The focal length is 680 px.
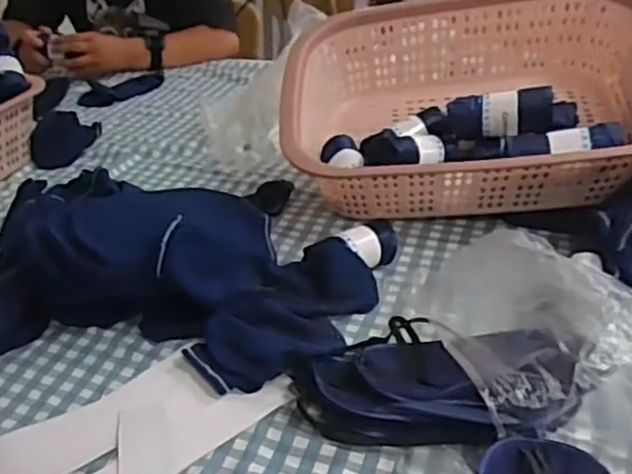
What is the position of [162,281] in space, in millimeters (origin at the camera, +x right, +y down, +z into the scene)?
(-130, 37, 561)

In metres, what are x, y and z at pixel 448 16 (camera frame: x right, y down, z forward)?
(0.148, -0.253, 0.863)

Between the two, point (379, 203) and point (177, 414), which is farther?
point (379, 203)

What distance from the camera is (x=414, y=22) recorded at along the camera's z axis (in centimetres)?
86.7

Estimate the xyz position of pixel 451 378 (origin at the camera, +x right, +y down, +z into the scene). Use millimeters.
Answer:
(93, 101, 488)

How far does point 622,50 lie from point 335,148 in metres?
0.322

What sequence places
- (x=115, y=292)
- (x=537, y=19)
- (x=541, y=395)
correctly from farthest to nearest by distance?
1. (x=537, y=19)
2. (x=115, y=292)
3. (x=541, y=395)

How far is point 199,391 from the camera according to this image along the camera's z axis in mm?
512

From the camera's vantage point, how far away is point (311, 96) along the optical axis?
82.2 cm

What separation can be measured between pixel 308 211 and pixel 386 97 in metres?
0.209

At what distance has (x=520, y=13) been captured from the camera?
84.7 centimetres

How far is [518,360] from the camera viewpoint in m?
0.493

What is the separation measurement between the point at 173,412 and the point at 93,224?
7.26 inches

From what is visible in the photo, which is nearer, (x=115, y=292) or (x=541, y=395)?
(x=541, y=395)

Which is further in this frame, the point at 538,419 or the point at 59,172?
the point at 59,172

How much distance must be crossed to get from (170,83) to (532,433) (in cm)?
95.4

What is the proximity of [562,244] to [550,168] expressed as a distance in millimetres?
93

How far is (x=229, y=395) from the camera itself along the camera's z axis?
1.661ft

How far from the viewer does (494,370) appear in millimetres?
484

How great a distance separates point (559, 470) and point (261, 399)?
0.675ft

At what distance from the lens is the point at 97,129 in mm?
975

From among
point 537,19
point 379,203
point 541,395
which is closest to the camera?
point 541,395

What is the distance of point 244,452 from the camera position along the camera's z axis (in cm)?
46.1
